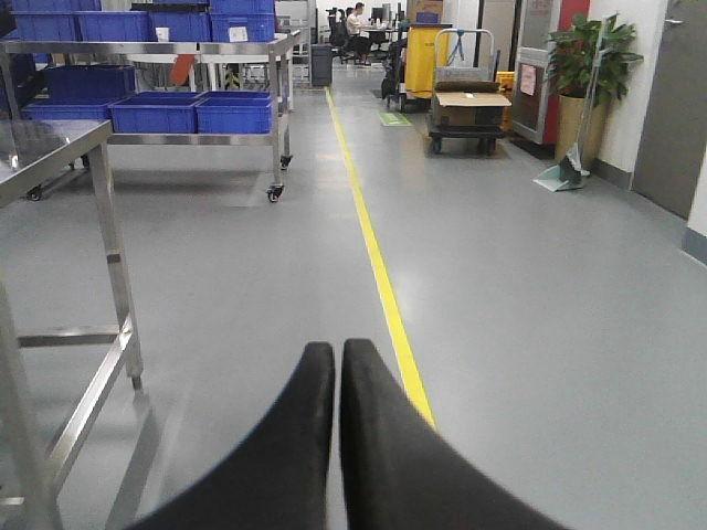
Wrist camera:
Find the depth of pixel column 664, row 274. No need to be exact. 238 cm
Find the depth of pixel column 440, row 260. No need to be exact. 239 cm
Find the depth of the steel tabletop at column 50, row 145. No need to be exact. 112 cm
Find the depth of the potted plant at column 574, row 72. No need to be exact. 353 cm
